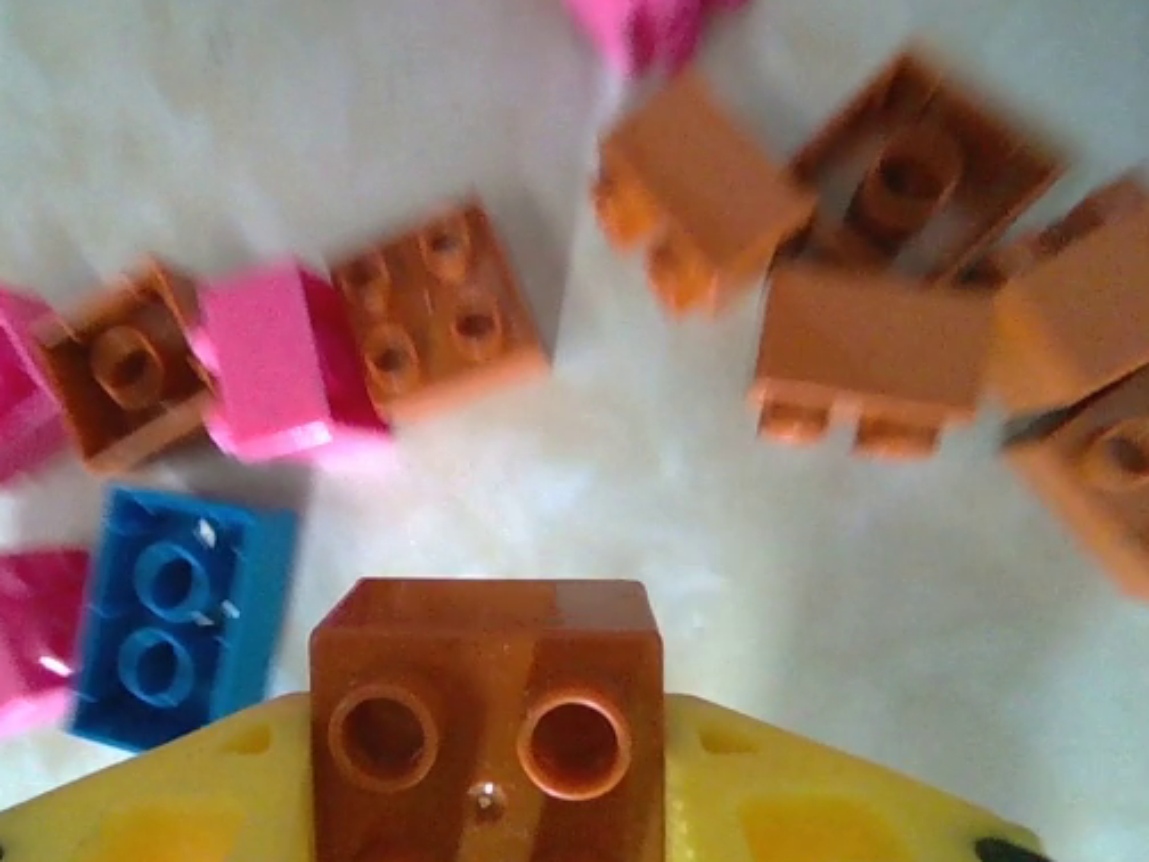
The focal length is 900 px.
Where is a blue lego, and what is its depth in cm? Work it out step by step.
Location: (188, 580)
Edge pixels: (84, 611), (273, 641)
Apparent span = √((273 - 84)² + (641 - 611)²) = 191 px
Actual span ≈ 3.6 cm
Depth = focal length × actual span / apparent span = 900 × 3.6 / 191 = 17.0 cm
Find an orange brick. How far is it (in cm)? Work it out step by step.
Location: (883, 352)
Edge pixels: (761, 346), (981, 382)
Apparent span = √((981 - 761)² + (382 - 346)²) = 223 px
Actual span ≈ 3.1 cm
Depth = focal length × actual span / apparent span = 900 × 3.1 / 223 = 12.5 cm
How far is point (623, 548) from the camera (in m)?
0.17
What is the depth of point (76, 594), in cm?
18.2
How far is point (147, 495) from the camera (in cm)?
16.8
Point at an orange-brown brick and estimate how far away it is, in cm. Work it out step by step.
Location: (489, 712)
Edge pixels: (313, 762), (662, 762)
Apparent span = 662 - 313 = 349 px
Actual span ≈ 2.9 cm
Depth = focal length × actual span / apparent span = 900 × 2.9 / 349 = 7.5 cm
